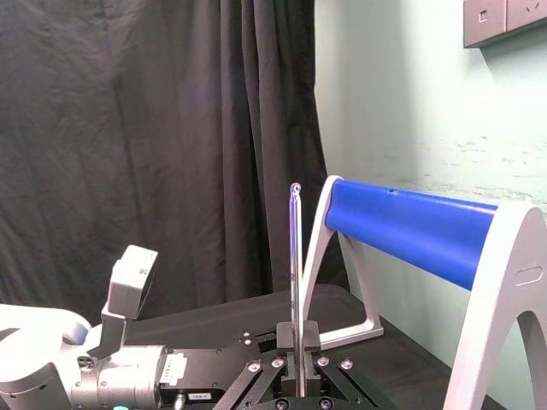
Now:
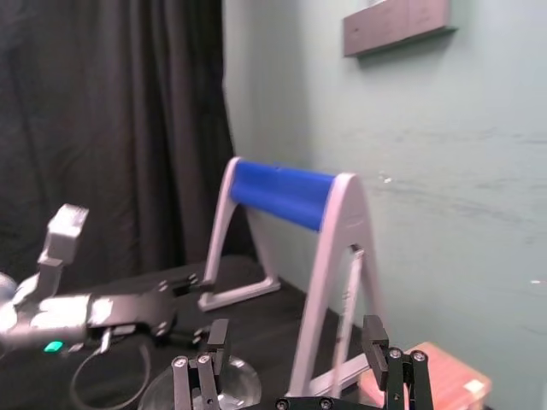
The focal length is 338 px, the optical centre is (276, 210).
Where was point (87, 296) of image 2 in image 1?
[159, 349]
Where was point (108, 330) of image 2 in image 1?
[182, 395]
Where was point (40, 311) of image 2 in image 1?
[109, 365]
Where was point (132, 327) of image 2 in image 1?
[208, 395]
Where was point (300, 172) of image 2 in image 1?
[430, 199]
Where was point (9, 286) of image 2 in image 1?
[83, 328]
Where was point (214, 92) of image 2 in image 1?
[303, 103]
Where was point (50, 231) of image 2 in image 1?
[112, 281]
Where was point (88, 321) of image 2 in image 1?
[160, 381]
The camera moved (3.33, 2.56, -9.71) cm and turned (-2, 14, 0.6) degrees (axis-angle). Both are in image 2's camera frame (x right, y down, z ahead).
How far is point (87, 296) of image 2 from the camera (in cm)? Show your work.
In image 1: (159, 349)
Lens distortion: small
With the camera's turn undone = (159, 349) rotated by (2, -14, -0.6) degrees = (60, 354)
Parallax in y = 354 - 296 = 58 px
Pixels from centre = 354 - 210 = 144 px
Depth = (focal length × move down - pixels from centre × move ahead) / parallax = (338 × 2.56 - 144 × (-9.71)) / 58 = (865.28 - (-1398.24)) / 58 = 2263.52 / 58 = 39.0 cm
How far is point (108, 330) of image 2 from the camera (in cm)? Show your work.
In image 1: (182, 395)
Lens distortion: small
With the camera's turn undone = (182, 395) rotated by (2, -14, -0.6) degrees = (90, 400)
Parallax in y = 400 - 330 = 70 px
Pixels from centre = 400 - 210 = 190 px
Depth = (focal length × move down - pixels from centre × move ahead) / parallax = (338 × 2.56 - 190 × (-9.71)) / 70 = (865.28 - (-1844.9)) / 70 = 2710.18 / 70 = 38.7 cm
